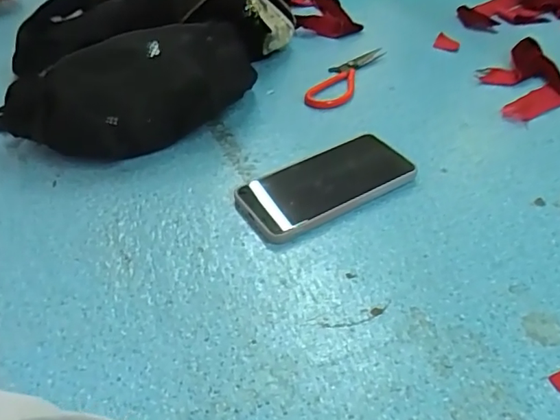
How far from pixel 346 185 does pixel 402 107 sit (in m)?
0.176

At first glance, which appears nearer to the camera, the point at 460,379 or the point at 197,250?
the point at 460,379

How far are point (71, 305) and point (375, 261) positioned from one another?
0.793ft

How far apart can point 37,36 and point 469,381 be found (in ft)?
1.834

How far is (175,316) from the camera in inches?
15.27

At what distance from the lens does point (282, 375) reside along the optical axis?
0.350 m

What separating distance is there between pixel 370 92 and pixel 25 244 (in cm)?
40.4

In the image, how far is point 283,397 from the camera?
33.8 cm

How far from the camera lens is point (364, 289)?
40.1 centimetres

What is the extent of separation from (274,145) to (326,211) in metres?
0.122

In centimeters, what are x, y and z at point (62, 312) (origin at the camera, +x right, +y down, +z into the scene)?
(-16.6, 7.8, 39.5)

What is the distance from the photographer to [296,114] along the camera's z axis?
578mm

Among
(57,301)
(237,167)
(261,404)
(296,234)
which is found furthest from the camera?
(237,167)

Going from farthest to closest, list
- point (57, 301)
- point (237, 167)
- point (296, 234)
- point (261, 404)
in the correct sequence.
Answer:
point (237, 167) → point (296, 234) → point (57, 301) → point (261, 404)

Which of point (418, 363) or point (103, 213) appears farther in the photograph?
point (103, 213)

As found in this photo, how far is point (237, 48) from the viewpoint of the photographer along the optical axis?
61.4 cm

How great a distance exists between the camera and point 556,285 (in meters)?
0.398

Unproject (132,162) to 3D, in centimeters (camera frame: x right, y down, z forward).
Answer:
(-15.1, -4.8, 52.9)

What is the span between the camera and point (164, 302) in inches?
15.67

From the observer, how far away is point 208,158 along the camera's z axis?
0.531m

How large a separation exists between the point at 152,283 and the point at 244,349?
0.320ft

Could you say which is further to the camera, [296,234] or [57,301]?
[296,234]

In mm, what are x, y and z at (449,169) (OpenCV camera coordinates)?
(165, -39, 504)
